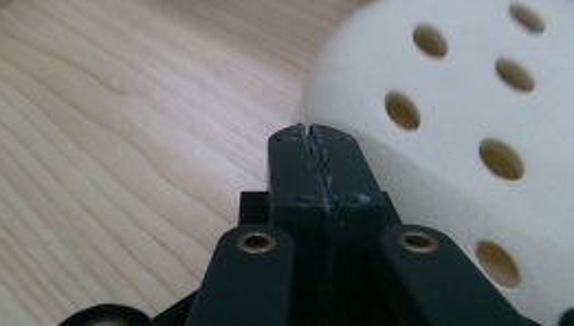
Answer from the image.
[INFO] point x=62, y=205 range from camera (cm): 18
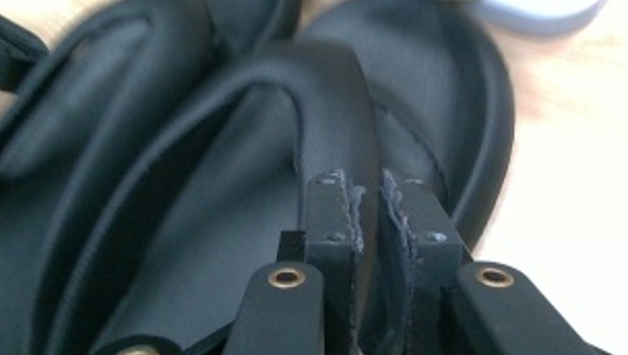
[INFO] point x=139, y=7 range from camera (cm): 19
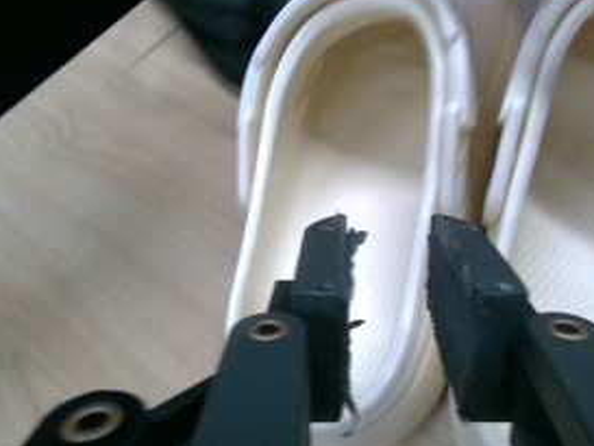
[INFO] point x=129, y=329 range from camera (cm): 26
